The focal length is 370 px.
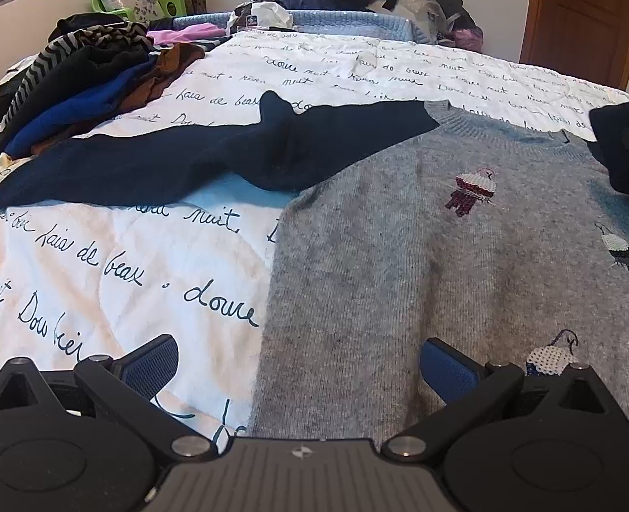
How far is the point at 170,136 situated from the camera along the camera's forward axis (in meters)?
0.33

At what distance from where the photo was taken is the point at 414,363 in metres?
0.17

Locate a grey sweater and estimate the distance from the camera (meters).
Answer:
(453,267), 0.219 meters

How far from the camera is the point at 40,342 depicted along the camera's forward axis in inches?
6.96

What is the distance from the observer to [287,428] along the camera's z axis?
15.2 cm

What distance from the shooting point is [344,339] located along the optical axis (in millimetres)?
188

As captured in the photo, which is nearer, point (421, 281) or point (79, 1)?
point (421, 281)

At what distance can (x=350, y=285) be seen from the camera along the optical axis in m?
0.21

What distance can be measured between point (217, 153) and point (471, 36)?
2138 millimetres

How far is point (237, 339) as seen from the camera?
189 mm

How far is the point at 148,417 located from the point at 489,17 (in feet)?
8.70

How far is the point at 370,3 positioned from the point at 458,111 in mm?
1695

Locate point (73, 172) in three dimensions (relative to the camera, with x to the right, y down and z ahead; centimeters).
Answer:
(-23.2, -8.1, 29.3)

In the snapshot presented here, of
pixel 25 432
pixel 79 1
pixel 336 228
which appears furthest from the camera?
pixel 79 1

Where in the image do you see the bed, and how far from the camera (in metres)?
(82, 267), 0.223 metres

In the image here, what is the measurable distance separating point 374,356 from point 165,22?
127.8 centimetres

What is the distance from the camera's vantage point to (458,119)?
354 millimetres

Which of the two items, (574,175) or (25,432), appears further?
(574,175)

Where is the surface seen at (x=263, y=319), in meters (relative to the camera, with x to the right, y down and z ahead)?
(-0.027, 0.035, 0.198)
